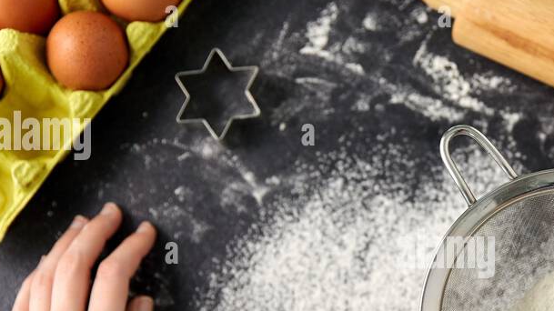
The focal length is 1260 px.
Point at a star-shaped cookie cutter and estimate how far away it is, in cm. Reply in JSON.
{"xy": [232, 117], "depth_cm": 69.3}
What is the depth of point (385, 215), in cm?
69.6
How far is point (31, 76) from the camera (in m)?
0.671
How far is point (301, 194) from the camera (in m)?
0.700
